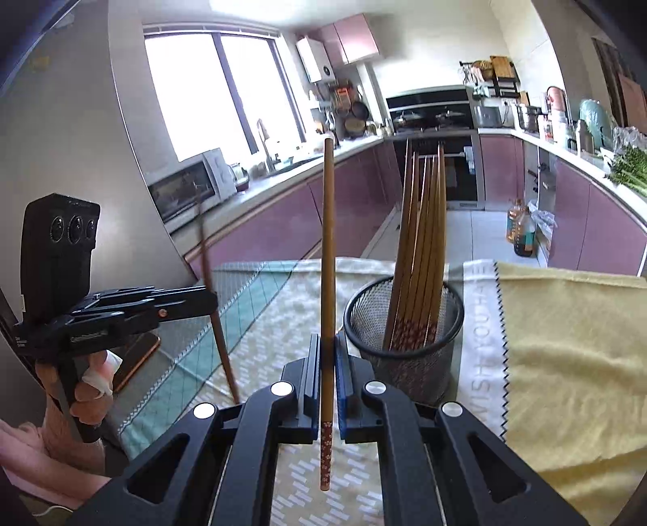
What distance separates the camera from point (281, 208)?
101.4cm

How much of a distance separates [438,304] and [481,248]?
5.713ft

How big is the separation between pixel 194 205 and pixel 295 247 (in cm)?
48.5

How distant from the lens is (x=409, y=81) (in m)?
1.928

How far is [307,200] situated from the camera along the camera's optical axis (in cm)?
116.9

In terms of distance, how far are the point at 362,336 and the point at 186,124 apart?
5.568 feet

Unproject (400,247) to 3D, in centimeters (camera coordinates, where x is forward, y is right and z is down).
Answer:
(19.7, 6.1, -2.7)

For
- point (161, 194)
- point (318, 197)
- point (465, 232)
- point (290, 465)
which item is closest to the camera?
point (290, 465)

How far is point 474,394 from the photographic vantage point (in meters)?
0.181

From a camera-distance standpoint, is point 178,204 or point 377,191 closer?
point 178,204

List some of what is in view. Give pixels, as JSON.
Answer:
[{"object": "yellow cloth", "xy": [566, 344]}, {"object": "black mesh holder", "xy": [412, 374]}]

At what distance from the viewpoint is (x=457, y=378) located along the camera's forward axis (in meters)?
0.202

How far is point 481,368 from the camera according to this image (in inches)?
7.83

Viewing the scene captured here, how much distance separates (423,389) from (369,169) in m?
1.981

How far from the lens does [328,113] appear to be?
2103 mm

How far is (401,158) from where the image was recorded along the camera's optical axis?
2089 mm

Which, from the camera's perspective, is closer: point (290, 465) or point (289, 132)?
point (290, 465)

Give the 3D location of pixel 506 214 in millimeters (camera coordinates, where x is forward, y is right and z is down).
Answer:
(1815, 1691, -618)
